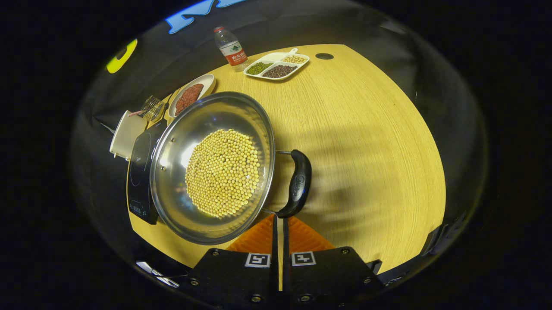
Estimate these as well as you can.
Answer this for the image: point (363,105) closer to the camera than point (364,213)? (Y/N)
N

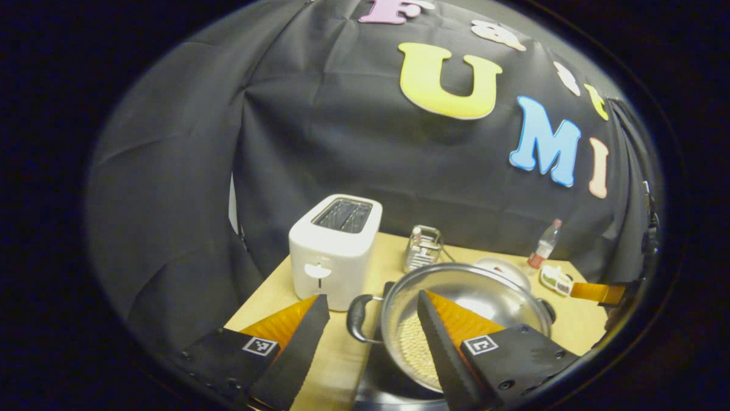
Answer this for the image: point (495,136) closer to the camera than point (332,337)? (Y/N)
N

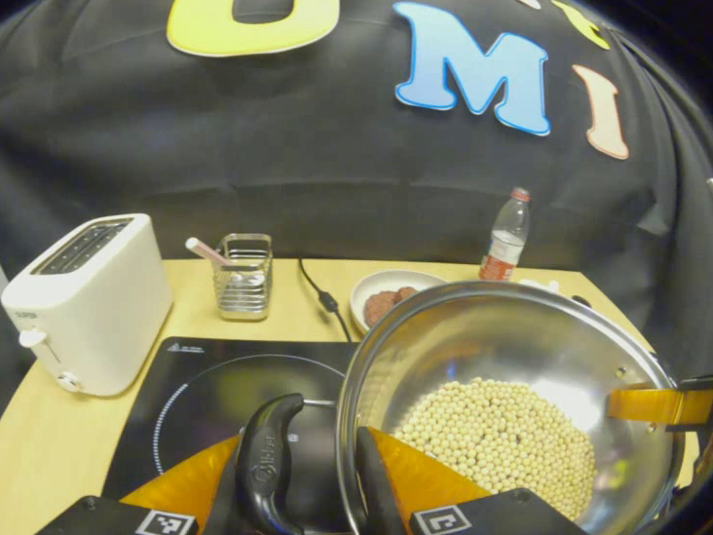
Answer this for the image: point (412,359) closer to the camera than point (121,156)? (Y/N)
Y

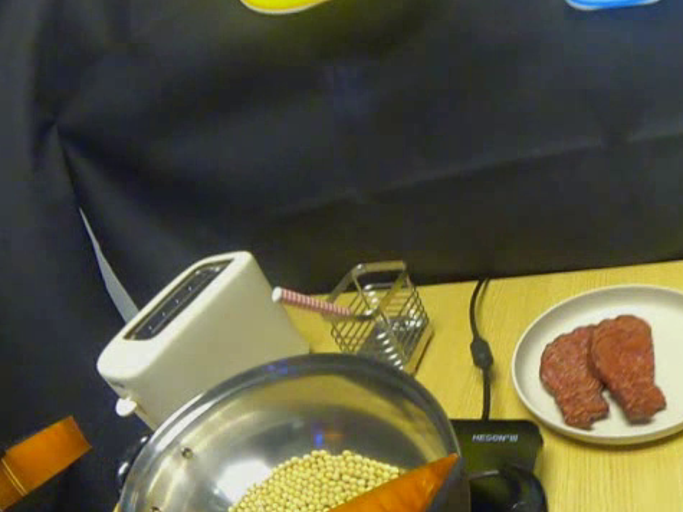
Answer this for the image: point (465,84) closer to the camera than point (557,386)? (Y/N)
N

